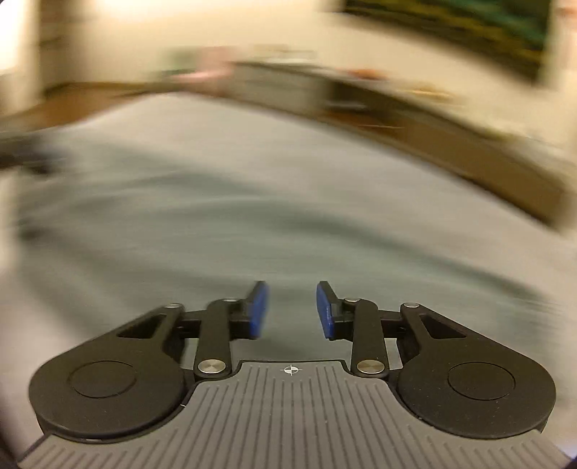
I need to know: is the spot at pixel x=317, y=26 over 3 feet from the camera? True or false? true
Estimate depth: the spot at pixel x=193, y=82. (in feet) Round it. 7 feet
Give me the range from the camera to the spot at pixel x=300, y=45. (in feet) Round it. 5 feet
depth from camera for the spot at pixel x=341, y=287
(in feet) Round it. 1 foot
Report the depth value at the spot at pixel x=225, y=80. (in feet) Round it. 6 feet
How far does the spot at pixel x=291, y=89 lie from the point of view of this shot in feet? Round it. 5 feet
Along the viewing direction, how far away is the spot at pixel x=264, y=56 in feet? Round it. 5 feet
